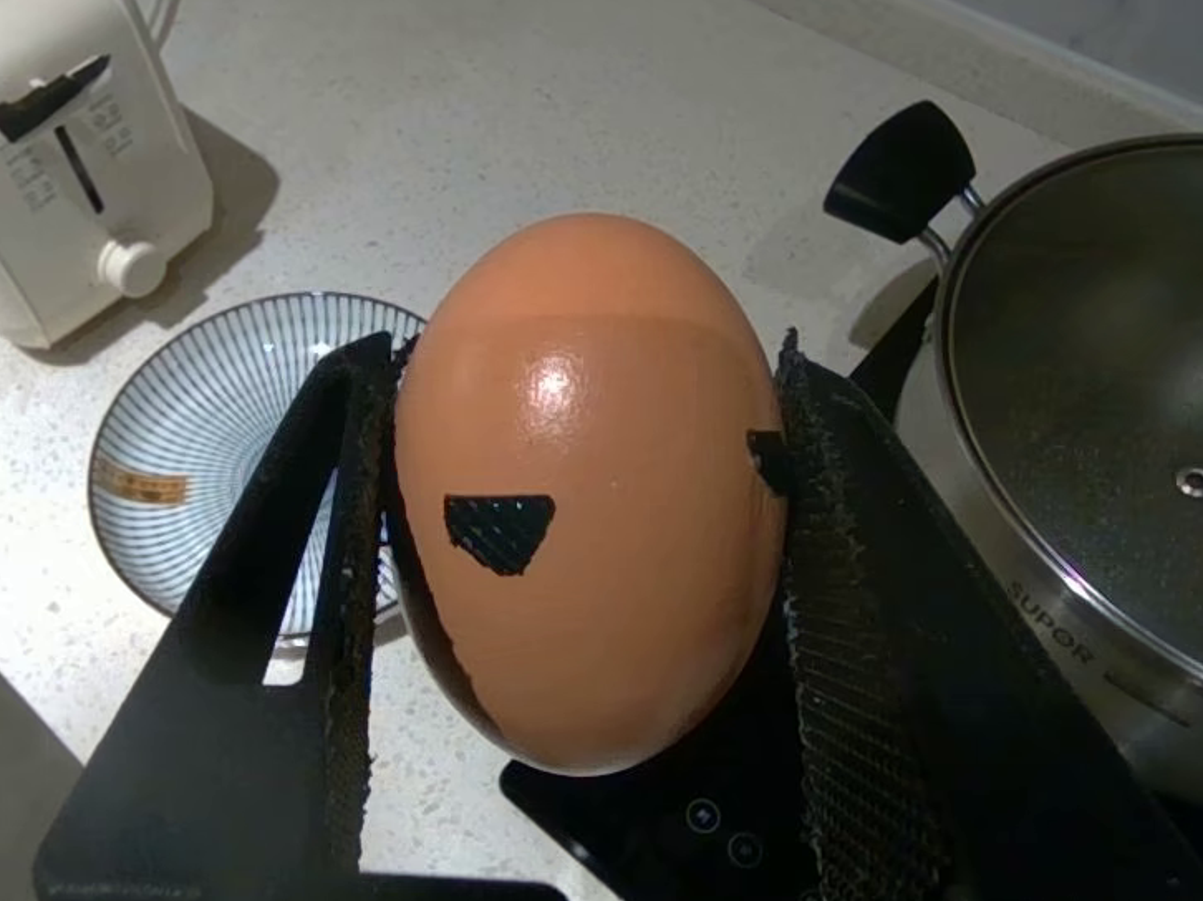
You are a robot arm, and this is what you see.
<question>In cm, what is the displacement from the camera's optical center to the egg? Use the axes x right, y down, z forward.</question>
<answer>0.9, 0.7, 9.2</answer>
